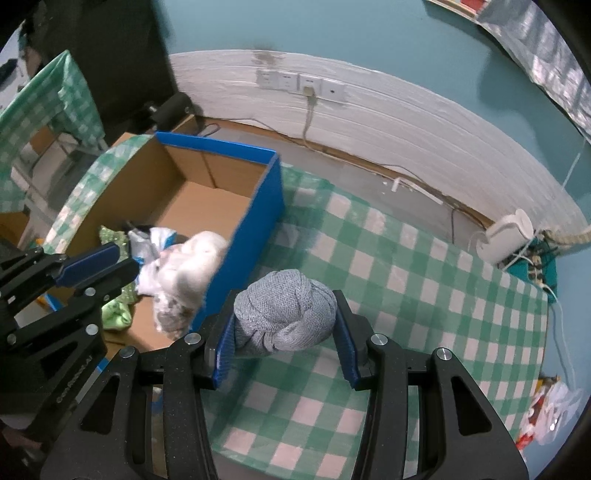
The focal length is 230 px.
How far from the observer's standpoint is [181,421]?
4.0 centimetres

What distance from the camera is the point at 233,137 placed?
96.7 cm

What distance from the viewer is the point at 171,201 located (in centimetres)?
36.2

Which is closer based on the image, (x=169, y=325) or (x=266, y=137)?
(x=169, y=325)

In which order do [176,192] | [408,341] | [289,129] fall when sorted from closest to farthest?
[408,341] < [176,192] < [289,129]

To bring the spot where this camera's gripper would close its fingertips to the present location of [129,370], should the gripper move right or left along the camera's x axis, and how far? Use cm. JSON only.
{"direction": "left", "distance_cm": 5.2}

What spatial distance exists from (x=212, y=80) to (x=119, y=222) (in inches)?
32.84

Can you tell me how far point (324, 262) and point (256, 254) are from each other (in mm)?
89

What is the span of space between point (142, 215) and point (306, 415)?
386mm

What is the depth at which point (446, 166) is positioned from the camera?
0.655m

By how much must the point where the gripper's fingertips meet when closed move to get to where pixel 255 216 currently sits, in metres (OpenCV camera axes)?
(-0.033, -0.060, 0.108)

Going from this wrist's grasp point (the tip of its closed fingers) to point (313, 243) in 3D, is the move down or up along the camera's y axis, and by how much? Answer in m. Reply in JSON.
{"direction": "up", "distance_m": 0.031}

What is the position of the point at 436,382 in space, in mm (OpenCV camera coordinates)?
(48, 45, 50)

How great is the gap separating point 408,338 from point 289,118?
33.89 inches

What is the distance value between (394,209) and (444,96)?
0.456 m

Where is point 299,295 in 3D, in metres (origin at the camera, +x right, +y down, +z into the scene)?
(0.006, 0.023, 0.091)

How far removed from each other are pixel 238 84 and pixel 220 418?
102.4cm

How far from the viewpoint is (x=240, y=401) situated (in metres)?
0.212

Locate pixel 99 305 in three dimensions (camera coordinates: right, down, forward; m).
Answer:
(-0.106, 0.038, 0.093)

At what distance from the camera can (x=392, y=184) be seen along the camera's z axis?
32.38 inches

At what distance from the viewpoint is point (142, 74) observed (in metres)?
0.652

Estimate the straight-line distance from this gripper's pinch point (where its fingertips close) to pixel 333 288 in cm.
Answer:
16.6

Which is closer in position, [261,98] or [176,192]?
[176,192]

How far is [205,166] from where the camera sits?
32.2 cm

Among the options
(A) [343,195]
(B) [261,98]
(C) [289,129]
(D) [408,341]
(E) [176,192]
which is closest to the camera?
(D) [408,341]

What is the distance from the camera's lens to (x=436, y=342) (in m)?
0.255

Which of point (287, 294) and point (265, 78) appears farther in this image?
point (265, 78)
